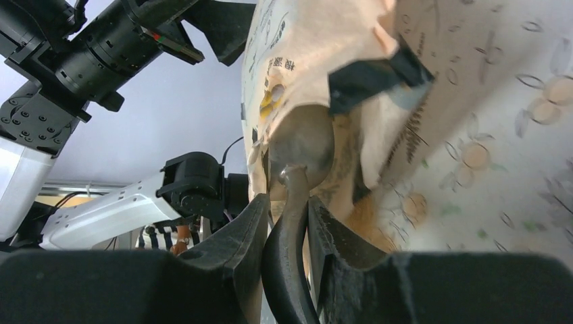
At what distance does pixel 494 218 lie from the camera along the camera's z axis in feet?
0.370

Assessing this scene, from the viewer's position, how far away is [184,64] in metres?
0.609

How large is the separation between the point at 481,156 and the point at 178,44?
24.5 centimetres

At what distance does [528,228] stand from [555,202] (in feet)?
0.042

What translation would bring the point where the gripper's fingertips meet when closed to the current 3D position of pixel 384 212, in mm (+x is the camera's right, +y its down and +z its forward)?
(60, 11, 32)

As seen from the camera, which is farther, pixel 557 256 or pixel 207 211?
pixel 207 211

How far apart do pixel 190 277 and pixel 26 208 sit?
0.458 metres

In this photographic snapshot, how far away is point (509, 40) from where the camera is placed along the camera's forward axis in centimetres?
11.3

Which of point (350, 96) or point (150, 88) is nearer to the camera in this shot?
point (350, 96)

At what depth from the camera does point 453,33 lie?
13.9 cm

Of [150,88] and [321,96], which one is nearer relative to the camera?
[321,96]

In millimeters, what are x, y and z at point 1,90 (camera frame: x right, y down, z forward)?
(-580, -150, 584)

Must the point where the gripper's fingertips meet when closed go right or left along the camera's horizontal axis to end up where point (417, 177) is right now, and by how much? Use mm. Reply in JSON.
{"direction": "right", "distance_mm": 69}

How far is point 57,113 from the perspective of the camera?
0.286m

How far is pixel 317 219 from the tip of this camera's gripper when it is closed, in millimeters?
43

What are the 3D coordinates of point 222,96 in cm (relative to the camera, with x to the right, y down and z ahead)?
(-15.3, -15.7, 66.8)

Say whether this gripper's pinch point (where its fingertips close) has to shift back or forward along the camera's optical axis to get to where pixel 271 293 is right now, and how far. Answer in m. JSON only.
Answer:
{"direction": "back", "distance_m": 0.050}

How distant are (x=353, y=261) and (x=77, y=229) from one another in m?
0.466

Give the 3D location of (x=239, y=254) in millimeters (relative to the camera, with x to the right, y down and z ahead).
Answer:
(-13, 23, 76)

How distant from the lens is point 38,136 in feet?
0.981

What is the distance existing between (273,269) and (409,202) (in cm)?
9.3

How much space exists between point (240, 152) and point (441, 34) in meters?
0.642

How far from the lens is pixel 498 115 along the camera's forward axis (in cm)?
11.5

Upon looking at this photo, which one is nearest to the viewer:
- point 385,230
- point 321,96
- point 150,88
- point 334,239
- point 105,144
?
point 334,239

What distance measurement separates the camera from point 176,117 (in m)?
0.673

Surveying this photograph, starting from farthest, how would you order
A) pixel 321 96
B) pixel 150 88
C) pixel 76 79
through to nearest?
1. pixel 150 88
2. pixel 76 79
3. pixel 321 96

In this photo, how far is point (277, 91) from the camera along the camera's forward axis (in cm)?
13.3
